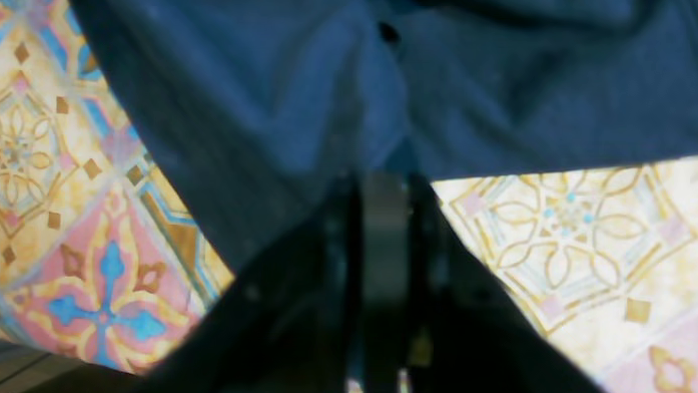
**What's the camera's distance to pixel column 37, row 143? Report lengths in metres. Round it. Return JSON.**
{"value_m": 0.26}

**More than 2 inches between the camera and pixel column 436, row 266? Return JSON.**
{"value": true}

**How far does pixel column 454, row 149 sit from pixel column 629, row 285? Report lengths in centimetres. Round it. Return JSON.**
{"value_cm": 7}

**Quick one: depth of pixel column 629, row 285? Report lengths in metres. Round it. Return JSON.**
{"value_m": 0.17}

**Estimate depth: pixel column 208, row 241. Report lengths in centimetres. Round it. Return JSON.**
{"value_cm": 22}

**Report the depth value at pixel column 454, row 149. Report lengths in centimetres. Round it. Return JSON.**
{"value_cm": 19}

